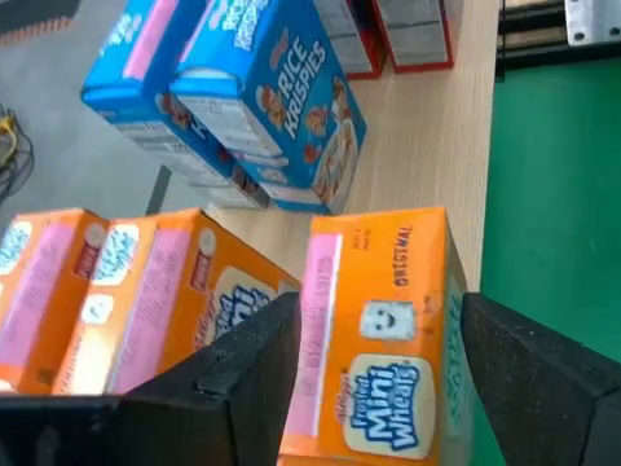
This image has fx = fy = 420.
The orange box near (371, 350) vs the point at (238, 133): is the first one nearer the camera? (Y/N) Y
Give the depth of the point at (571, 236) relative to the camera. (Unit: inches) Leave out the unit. 13.5
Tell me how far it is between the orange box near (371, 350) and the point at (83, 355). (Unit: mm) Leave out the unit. 93
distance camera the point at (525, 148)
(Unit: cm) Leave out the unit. 38.9
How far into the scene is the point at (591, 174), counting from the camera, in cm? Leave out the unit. 35.5
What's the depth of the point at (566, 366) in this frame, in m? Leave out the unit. 0.063
